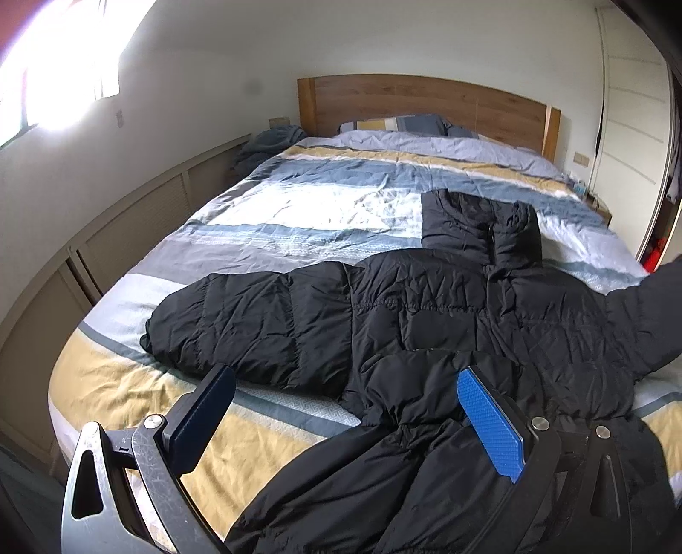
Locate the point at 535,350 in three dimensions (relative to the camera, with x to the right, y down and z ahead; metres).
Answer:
(0.284, 0.090, 0.316)

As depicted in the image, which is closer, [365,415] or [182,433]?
[182,433]

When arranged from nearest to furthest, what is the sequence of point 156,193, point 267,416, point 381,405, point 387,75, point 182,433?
point 182,433
point 381,405
point 267,416
point 156,193
point 387,75

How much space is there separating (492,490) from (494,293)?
31.4 cm

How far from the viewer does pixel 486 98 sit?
1.201 m

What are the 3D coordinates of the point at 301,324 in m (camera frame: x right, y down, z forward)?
(-0.061, 0.046, 0.350)

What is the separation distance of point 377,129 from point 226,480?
5.744ft

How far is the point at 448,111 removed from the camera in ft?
4.406

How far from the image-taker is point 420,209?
0.706 metres

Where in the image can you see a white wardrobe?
[631, 128]

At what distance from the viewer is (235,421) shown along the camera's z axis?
277 millimetres

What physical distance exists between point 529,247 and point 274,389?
21.41 inches

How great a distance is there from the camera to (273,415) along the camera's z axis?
285 mm

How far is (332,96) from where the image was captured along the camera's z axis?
4.679 feet

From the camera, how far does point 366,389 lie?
0.270 meters

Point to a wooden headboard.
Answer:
(426, 102)

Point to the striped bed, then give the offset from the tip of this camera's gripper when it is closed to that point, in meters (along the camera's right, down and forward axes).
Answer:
(324,205), offset (-0.065, -0.282, 0.602)

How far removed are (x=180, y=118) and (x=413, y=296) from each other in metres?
1.550

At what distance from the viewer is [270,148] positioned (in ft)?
4.784

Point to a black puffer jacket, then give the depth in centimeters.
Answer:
(448, 324), 34.7 centimeters

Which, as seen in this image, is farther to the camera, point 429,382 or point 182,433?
point 429,382
